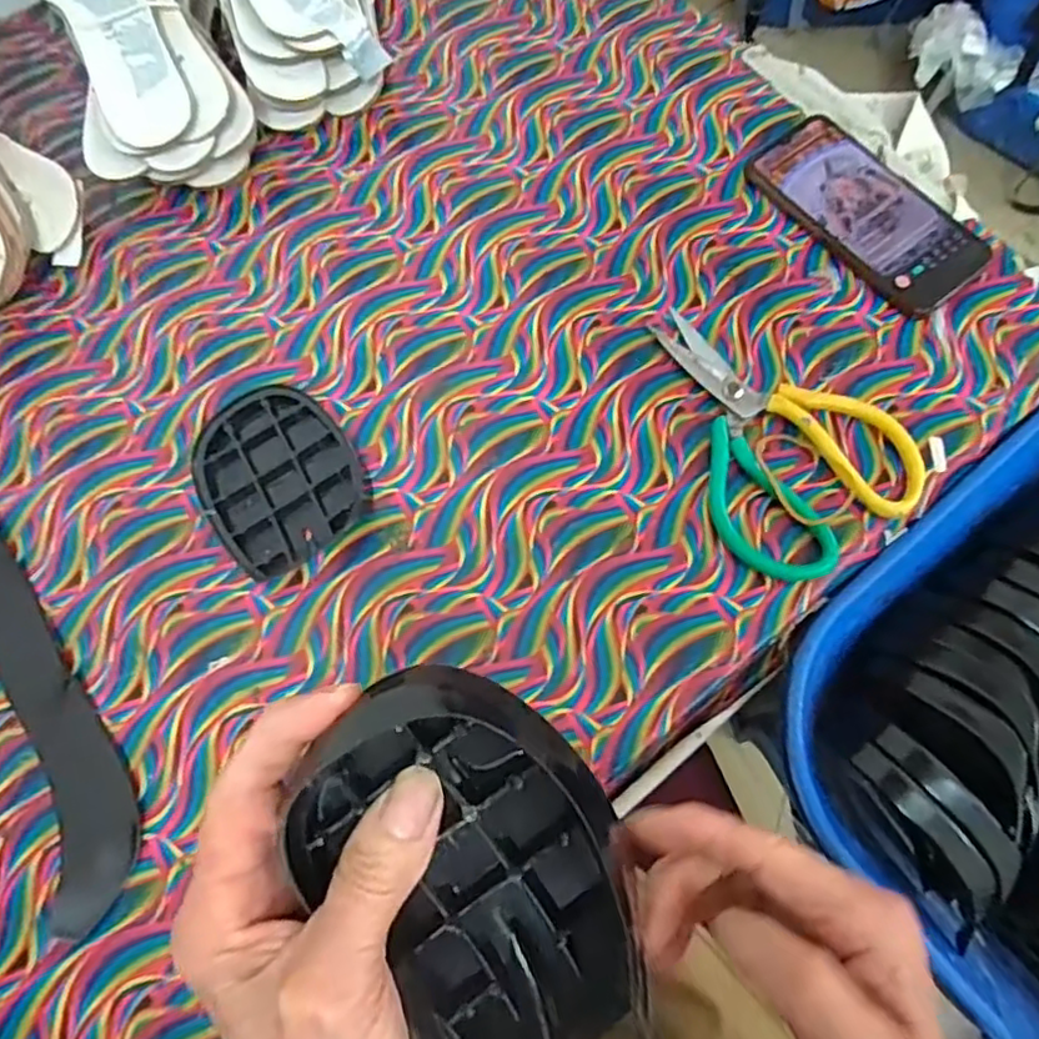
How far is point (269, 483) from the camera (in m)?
0.417
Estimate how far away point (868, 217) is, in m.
0.484
